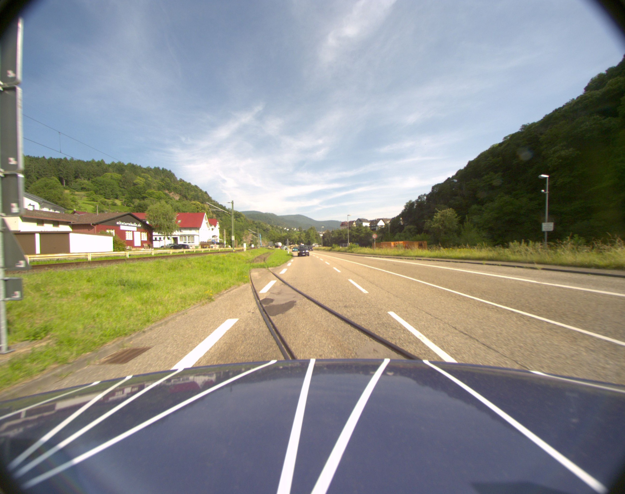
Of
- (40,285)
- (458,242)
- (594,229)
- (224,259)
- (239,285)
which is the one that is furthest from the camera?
(594,229)

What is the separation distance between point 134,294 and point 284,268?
37.6ft

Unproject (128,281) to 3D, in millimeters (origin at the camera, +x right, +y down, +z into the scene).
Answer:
(-6499, 1126, 7689)

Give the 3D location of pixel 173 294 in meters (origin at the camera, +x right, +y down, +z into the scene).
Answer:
(-4.60, 1.46, 7.20)

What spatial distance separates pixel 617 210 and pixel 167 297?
338 ft

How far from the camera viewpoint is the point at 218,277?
11209 mm

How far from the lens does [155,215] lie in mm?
47925

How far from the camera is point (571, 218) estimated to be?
221ft

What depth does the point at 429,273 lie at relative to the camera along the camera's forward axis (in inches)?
427

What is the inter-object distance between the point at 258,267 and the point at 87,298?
42.0ft

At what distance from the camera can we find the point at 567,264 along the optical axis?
1010cm

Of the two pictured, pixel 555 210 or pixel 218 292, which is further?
pixel 555 210

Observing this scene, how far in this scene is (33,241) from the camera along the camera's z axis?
22.9 m

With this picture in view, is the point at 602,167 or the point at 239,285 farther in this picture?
the point at 602,167

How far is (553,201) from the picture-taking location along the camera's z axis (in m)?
76.0

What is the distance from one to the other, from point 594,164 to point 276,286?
118510mm

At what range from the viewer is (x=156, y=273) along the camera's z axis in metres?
9.72

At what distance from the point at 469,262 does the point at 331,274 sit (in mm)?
9499

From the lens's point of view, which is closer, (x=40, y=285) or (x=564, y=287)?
(x=40, y=285)

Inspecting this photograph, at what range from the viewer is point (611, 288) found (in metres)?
6.45

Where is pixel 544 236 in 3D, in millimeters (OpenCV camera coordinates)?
(72434, -3886, 68823)

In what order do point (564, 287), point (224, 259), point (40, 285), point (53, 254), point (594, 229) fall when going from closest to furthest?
point (40, 285) < point (564, 287) < point (224, 259) < point (53, 254) < point (594, 229)

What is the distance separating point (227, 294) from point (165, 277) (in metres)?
3.36
